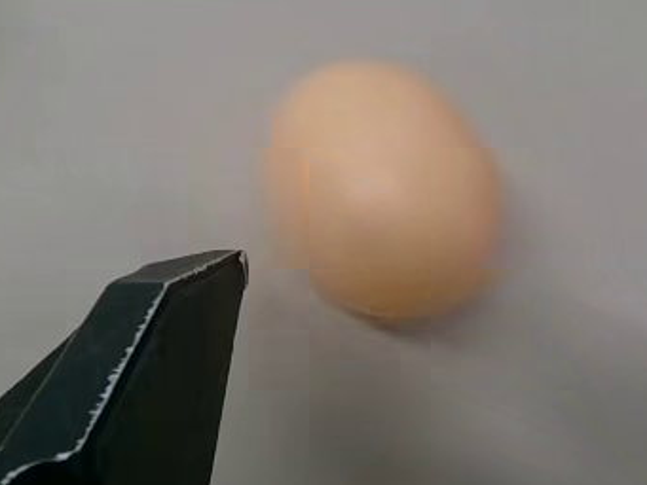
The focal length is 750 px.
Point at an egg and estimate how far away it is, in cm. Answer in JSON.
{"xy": [382, 177], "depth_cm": 12.3}
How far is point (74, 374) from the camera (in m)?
0.063
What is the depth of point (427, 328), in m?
0.137
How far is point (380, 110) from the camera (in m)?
0.130
